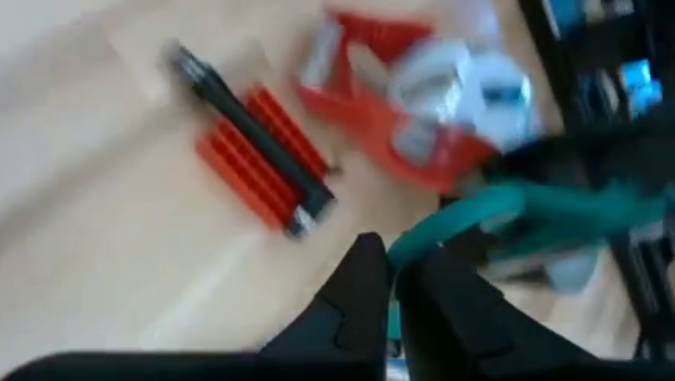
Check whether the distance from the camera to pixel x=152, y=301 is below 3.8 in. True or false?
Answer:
False
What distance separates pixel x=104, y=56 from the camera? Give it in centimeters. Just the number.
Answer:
20.9
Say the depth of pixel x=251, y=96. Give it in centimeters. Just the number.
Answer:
24.2
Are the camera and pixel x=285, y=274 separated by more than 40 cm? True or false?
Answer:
False
